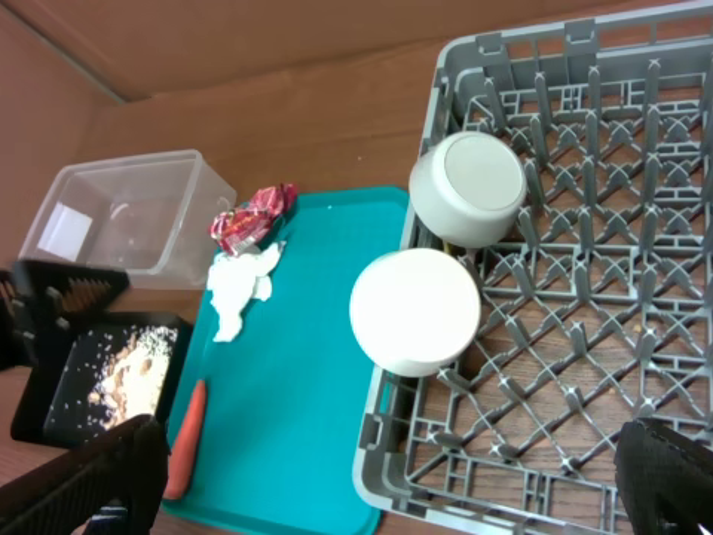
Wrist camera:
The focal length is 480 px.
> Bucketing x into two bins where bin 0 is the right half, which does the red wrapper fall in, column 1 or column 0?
Column 1.
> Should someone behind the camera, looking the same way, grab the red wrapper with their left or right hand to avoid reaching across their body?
Left.
